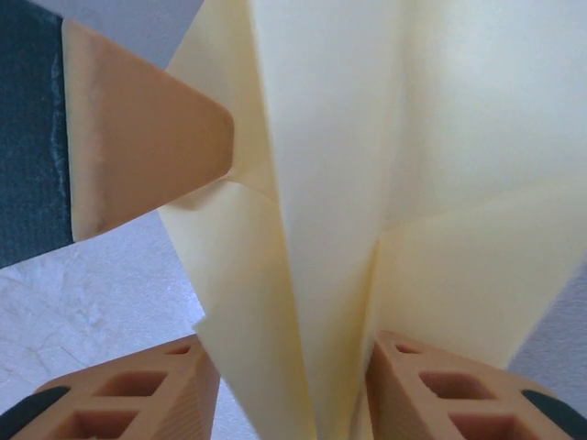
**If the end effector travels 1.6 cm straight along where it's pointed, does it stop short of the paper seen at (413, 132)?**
yes

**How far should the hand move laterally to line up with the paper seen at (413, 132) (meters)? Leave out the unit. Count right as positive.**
0.033

